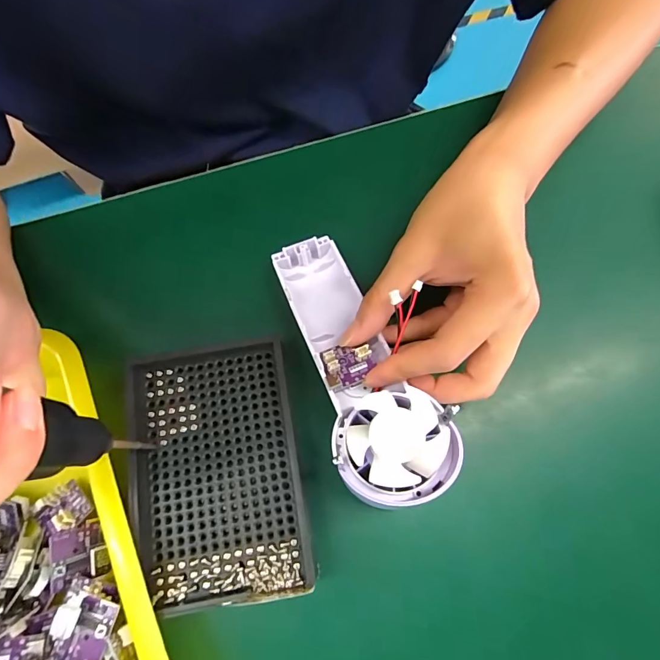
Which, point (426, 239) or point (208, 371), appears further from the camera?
point (208, 371)

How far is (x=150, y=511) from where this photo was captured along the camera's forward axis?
20.4 cm

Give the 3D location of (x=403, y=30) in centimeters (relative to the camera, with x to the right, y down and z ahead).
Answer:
(5.3, -20.9, 29.2)

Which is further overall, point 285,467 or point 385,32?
point 385,32

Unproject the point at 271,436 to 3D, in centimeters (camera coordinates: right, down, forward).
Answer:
(-3.3, 6.3, 21.7)

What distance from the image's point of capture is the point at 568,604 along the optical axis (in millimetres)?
289

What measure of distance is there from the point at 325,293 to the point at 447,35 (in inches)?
8.33

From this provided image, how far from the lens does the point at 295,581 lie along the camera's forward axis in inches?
7.41

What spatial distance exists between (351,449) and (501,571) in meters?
0.305

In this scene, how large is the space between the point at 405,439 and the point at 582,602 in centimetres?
25.6

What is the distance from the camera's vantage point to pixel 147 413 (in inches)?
8.79

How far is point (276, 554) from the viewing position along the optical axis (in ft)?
0.638

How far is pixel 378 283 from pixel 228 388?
0.107 m

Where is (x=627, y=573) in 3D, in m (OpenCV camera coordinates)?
(0.222, 0.182, 0.260)

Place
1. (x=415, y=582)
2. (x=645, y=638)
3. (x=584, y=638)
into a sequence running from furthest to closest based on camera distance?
(x=415, y=582), (x=584, y=638), (x=645, y=638)

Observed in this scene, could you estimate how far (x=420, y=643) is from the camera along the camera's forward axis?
1.207ft

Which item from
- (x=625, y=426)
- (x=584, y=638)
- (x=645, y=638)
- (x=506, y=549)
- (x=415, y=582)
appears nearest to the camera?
(x=645, y=638)

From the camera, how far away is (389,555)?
1.486 feet

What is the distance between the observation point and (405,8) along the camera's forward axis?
0.927 ft

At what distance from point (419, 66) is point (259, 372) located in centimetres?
26.7

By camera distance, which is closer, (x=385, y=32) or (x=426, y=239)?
(x=426, y=239)

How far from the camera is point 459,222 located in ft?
0.646

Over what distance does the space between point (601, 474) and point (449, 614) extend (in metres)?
0.208
